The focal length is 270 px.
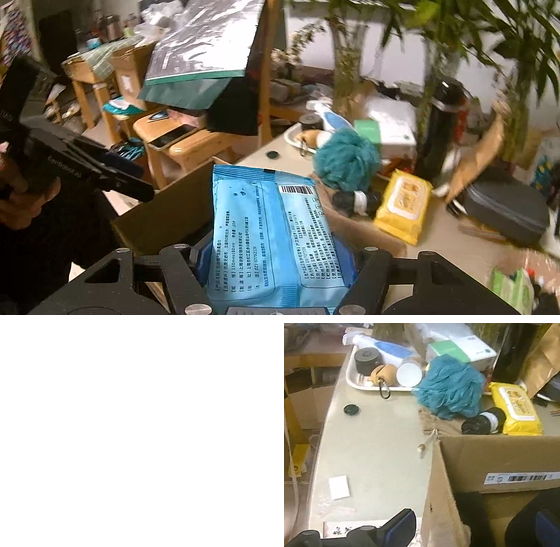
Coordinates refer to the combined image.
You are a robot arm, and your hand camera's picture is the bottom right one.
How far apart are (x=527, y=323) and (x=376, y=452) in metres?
0.397

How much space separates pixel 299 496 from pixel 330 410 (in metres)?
0.486

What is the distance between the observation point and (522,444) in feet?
0.830

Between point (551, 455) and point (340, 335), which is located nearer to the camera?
point (551, 455)

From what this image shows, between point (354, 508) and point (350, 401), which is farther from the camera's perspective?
point (350, 401)

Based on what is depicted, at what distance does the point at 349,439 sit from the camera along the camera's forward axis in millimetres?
454

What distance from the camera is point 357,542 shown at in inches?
3.42

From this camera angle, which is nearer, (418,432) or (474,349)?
(418,432)

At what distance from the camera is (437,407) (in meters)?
0.459

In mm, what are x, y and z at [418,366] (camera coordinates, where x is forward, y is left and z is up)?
(530, 10, 140)

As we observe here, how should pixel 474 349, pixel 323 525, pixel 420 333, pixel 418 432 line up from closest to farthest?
pixel 323 525 < pixel 418 432 < pixel 474 349 < pixel 420 333

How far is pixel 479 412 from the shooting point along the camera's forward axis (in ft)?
1.623

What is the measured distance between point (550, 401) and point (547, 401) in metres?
0.024

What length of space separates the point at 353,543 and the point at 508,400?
1.593 ft

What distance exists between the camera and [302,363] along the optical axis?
84.3 cm

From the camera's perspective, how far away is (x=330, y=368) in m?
0.897

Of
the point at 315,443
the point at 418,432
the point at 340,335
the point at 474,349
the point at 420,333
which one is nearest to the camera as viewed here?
the point at 418,432

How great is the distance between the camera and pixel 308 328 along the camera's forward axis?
917mm

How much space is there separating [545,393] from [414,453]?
0.373 meters

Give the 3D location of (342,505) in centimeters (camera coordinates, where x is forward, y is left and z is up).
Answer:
(36.2, 11.9, -9.7)

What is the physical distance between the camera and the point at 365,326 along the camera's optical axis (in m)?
0.798

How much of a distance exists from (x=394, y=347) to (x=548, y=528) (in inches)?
22.99

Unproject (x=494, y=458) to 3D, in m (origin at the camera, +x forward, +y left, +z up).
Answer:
(0.260, -0.073, -0.024)
